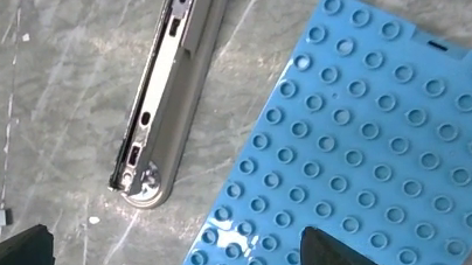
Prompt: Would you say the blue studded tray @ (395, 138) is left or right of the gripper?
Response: The answer is right.

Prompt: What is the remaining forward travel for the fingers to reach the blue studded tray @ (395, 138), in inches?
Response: 3.2in in the pointing direction.

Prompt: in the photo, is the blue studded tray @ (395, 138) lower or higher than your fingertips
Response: In the photo, the blue studded tray @ (395, 138) appears higher than the fingertips.

